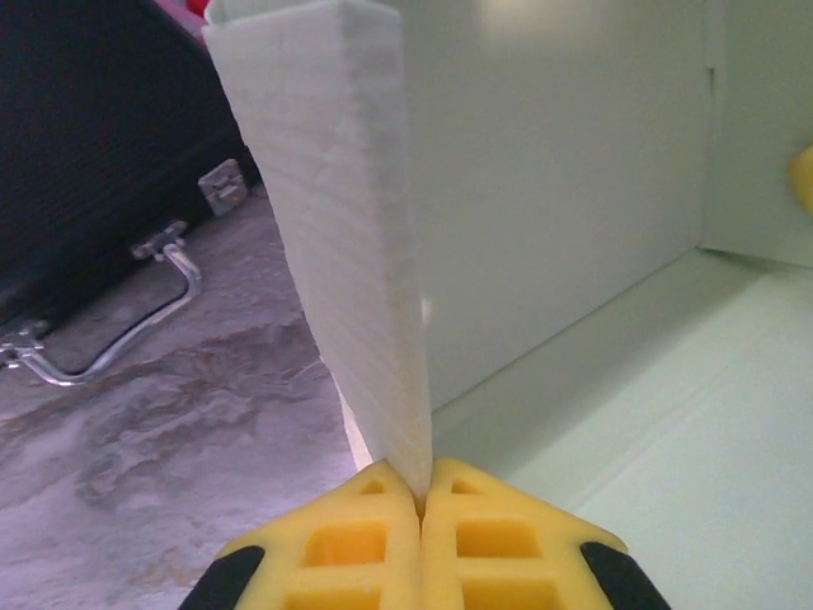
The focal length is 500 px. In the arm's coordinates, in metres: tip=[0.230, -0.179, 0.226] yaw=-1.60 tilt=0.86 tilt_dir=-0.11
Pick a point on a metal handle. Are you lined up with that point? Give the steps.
Metal handle: at (117, 348)
Going straight down, the gripper lands at: (387, 511)
Offset right in the image ~ -0.167 m
Offset up in the image ~ 0.090 m
Image right, in the arm's axes = (cos(yaw), sin(yaw)) = (cos(-1.60), sin(-1.60)) = (-0.029, -1.000)
Image up, in the arm's axes = (-sin(yaw), cos(yaw)) = (1.000, -0.029)
Move = offset right * image right + offset up * image up = -0.167 * (-0.029, -1.000) + 0.090 * (1.000, -0.029) = (0.095, 0.164) m
Target = tip + move = (0.230, -0.179) + (0.095, 0.164) = (0.325, -0.015) m
Length of the move = sqrt(0.095**2 + 0.164**2) = 0.190 m
Lined up (within 0.02 m)? 0.190 >= 0.02, so no
